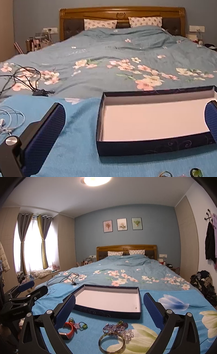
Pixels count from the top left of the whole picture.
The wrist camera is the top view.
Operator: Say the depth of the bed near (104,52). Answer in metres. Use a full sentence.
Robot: The estimated depth of the bed near (104,52) from the camera is 1.14 m.
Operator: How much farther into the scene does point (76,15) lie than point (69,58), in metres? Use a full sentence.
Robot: Relative to point (69,58), point (76,15) is further back by 1.12 m.
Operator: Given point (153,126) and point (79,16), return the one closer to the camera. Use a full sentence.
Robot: When point (153,126) and point (79,16) are compared by distance to the camera, the closer is point (153,126).
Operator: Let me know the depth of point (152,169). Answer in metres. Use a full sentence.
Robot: In this image, the depth of point (152,169) is roughly 0.23 m.
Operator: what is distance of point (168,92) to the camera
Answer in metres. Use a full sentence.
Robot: In camera coordinates, point (168,92) has a depth of 0.42 m.
